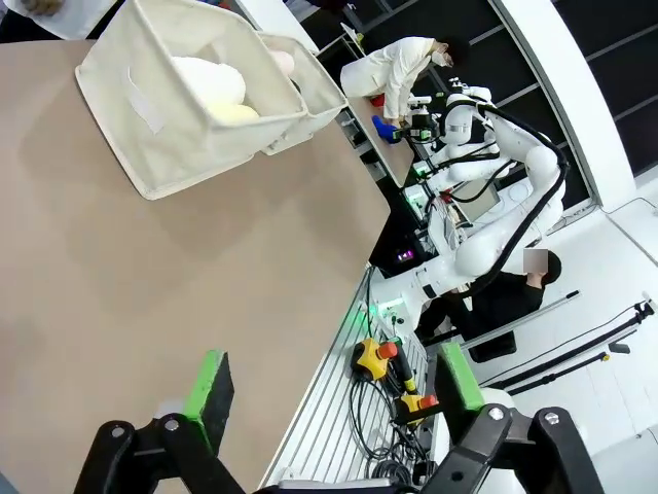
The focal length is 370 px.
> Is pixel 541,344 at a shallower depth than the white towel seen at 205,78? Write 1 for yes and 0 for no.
0
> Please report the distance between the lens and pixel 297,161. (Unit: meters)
0.783 m
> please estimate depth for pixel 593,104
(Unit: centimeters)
364.7 cm
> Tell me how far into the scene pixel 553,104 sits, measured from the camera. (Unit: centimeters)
392.7 cm
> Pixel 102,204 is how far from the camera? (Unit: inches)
13.4 in
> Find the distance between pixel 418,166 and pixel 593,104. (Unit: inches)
122.9 in
